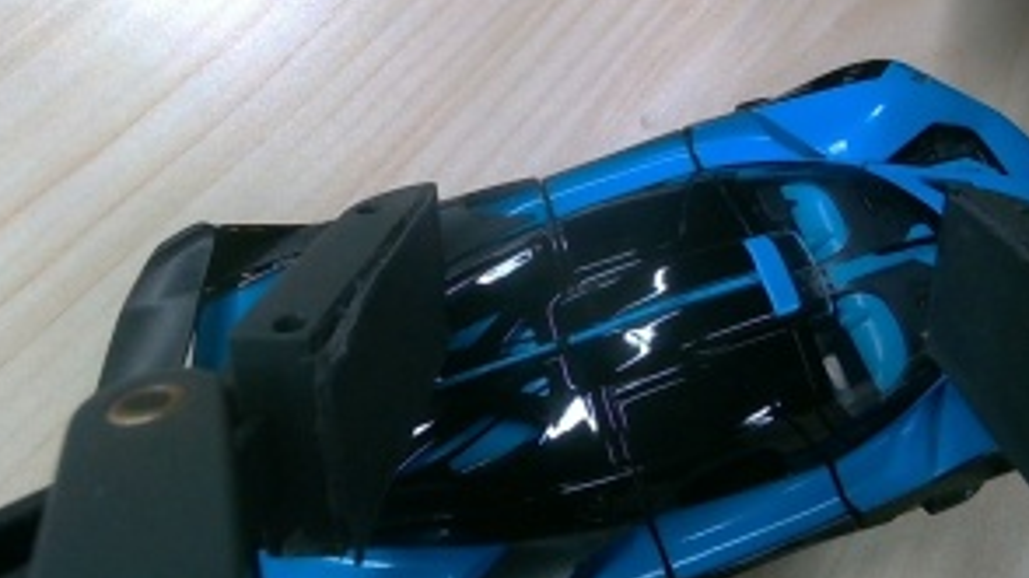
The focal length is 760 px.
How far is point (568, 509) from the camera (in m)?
0.083
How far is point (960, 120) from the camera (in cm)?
11.0
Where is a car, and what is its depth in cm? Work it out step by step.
Pixel: (701, 411)
Endpoints: (605, 158), (740, 567)
Size in the image = sqrt((740 - 605)**2 + (567 - 158)**2) = 431 px
Actual size ~ 5.2 cm
Distance = focal length * actual size / size in the image = 760 * 5.2 / 431 = 9.2 cm
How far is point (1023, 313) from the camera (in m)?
0.076
